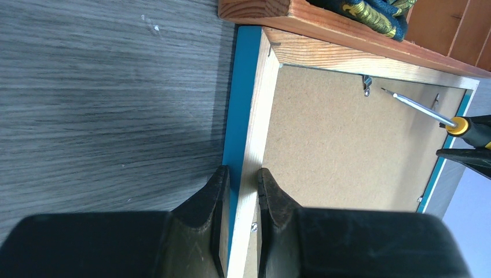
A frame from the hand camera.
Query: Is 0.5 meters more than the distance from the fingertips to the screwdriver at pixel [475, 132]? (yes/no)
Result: yes
